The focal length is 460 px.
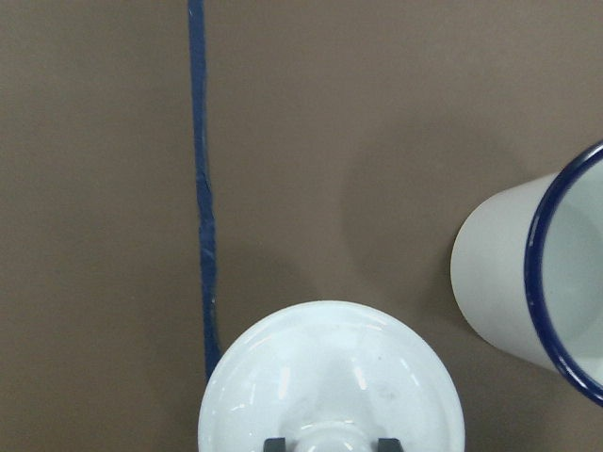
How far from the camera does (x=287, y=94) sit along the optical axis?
263 millimetres

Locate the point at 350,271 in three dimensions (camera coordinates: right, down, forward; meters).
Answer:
(0.005, 0.025, 0.256)

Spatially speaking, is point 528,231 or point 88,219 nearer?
point 528,231

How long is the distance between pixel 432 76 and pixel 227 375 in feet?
0.642

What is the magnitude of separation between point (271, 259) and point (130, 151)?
100mm

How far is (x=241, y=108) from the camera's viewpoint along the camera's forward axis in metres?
0.262

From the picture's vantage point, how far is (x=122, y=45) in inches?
10.32

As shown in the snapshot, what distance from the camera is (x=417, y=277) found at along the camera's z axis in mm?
257

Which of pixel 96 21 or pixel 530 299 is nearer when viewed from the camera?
pixel 530 299

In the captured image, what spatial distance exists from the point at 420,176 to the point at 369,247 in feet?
0.163

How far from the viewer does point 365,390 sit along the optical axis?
172 millimetres

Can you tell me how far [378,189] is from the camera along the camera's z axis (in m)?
0.261

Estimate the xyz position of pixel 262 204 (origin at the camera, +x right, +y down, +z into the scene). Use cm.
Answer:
(-4.4, -1.2, 25.7)

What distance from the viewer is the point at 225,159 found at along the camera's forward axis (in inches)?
10.19

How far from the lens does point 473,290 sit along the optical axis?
0.226 m

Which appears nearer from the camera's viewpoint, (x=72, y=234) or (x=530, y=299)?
(x=530, y=299)

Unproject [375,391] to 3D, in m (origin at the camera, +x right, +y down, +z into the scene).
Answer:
(0.013, 0.062, 0.172)

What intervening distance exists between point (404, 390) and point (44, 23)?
10.92 inches

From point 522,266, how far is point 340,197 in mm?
116

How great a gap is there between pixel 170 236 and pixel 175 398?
0.287 ft

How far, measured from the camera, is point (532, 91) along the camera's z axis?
26.9cm
